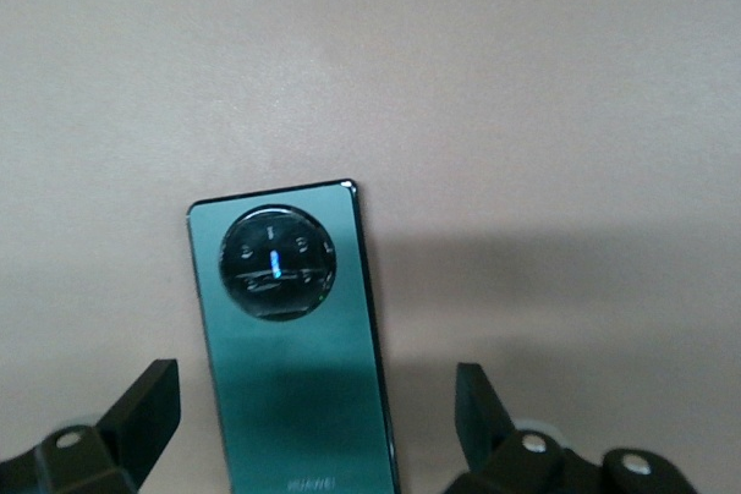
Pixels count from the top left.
gripper lateral delta to the long dark green phone at pixel (x=278, y=254): Left 1.8 centimetres
the long dark green phone at pixel (x=278, y=254) distance from viewpoint: 18.5 centimetres
